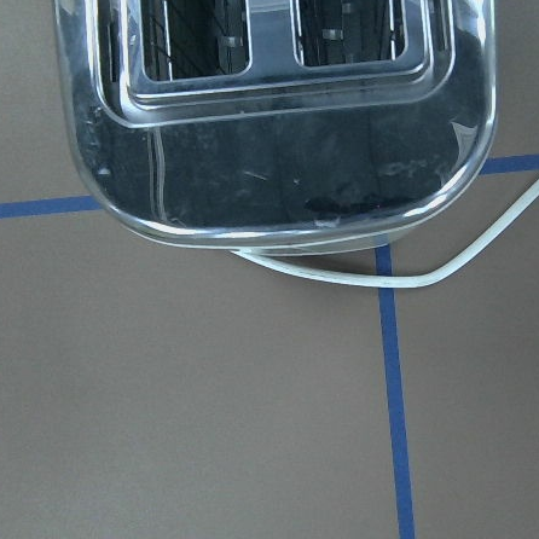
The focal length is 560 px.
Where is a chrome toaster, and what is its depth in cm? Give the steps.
Pixel: (272, 93)
Opposite edges: (67, 120), (496, 120)
Apparent size = 496 − 67 = 429 px
True size ≈ 15.0 cm
Depth = focal length × true size ÷ apparent size = 560 × 15.0 ÷ 429 = 19.6 cm
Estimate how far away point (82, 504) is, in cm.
38.2
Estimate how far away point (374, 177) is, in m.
0.190
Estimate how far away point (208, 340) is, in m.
0.379
